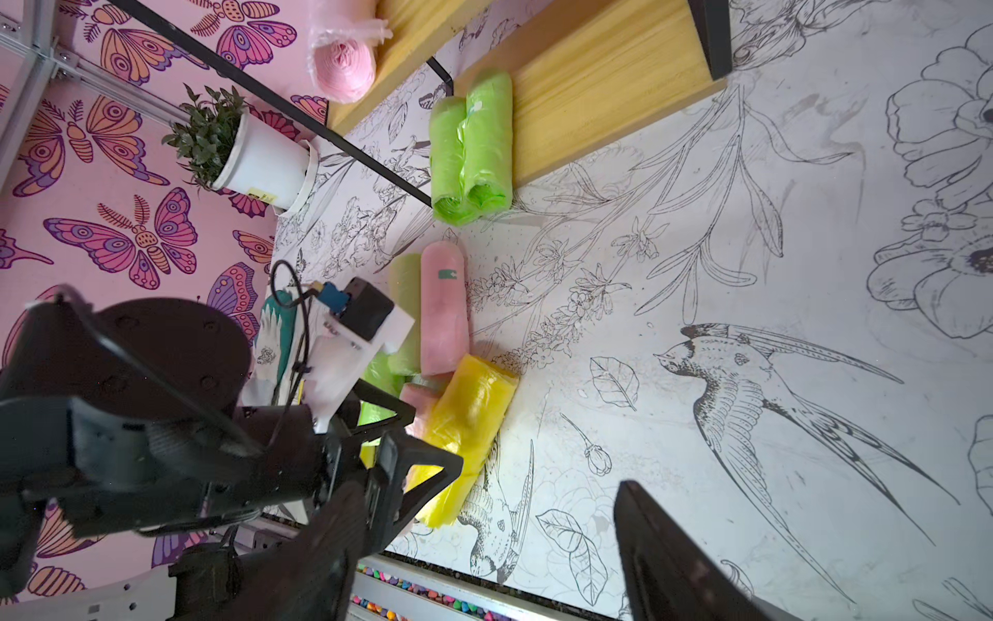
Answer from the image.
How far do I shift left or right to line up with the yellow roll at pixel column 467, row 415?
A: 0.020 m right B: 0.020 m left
B
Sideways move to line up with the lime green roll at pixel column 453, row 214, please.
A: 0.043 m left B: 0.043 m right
A
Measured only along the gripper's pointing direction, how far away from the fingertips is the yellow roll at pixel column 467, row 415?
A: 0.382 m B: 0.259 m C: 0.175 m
C
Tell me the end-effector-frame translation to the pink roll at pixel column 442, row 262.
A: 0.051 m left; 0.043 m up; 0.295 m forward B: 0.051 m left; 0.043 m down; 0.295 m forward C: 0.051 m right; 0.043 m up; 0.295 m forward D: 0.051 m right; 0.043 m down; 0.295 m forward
B
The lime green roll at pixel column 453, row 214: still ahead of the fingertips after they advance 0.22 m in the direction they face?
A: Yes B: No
A
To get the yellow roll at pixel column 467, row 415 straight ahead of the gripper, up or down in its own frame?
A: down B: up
A
